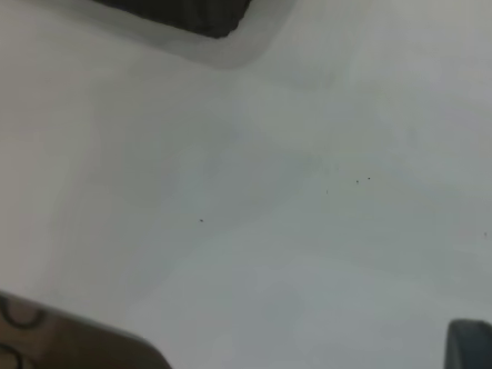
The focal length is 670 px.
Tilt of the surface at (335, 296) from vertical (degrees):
90
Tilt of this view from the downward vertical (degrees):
28
